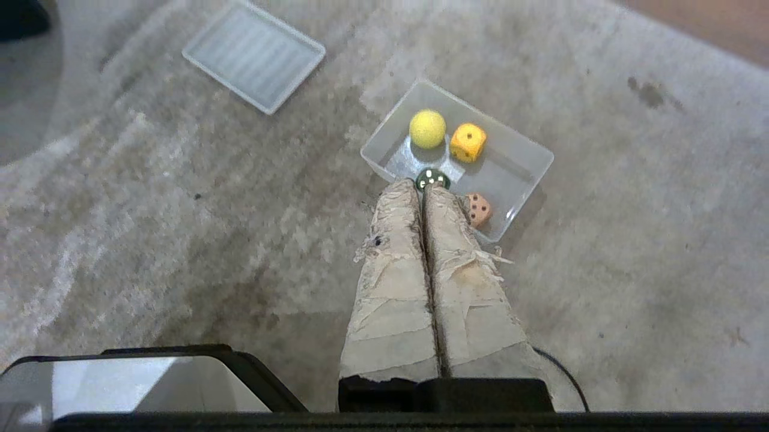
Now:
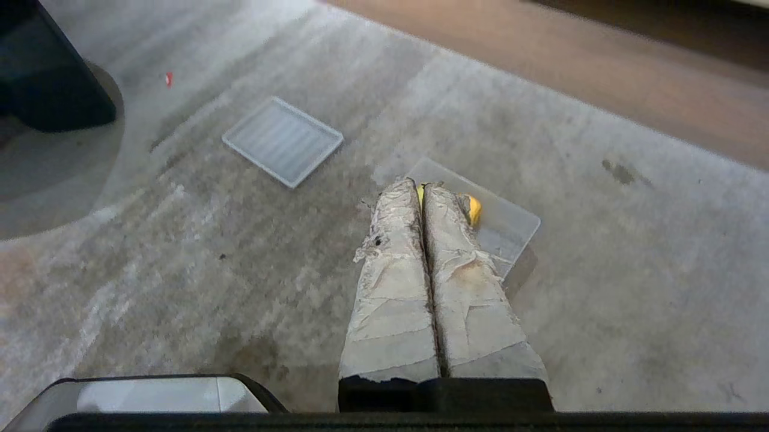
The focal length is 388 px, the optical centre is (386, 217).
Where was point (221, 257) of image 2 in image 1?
[196, 197]
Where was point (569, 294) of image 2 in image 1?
[578, 236]
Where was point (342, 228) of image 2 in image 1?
[329, 162]
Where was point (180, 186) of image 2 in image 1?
[140, 113]
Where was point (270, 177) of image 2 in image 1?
[243, 102]
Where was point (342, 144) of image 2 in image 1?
[325, 60]
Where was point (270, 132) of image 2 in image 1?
[239, 45]
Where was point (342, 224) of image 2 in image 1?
[328, 157]
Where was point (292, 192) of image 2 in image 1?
[269, 119]
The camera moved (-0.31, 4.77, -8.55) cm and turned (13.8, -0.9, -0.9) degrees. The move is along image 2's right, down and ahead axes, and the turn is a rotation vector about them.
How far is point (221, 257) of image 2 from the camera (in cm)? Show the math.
In image 1: (196, 197)
Lens distortion: small
With the camera's turn undone = (196, 197) rotated by (-13.8, 0.9, 0.9) degrees = (200, 288)
Parallax in y = 288 - 257 = 31 px
Pixels from centre = 288 - 217 = 71 px
Depth = (focal length × move down - pixels from centre × move ahead) / parallax = (388 × 4.77 - 71 × (-8.55)) / 31 = (1850.76 - (-607.05)) / 31 = 2457.81 / 31 = 79.3 cm
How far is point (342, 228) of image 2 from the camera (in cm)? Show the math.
In image 1: (329, 162)
Lens distortion: small
With the camera's turn undone = (329, 162) rotated by (-13.8, 0.9, 0.9) degrees = (336, 255)
Parallax in y = 255 - 228 = 27 px
Pixels from centre = 255 - 217 = 38 px
Depth = (focal length × move down - pixels from centre × move ahead) / parallax = (388 × 4.77 - 38 × (-8.55)) / 27 = (1850.76 - (-324.9)) / 27 = 2175.66 / 27 = 80.6 cm
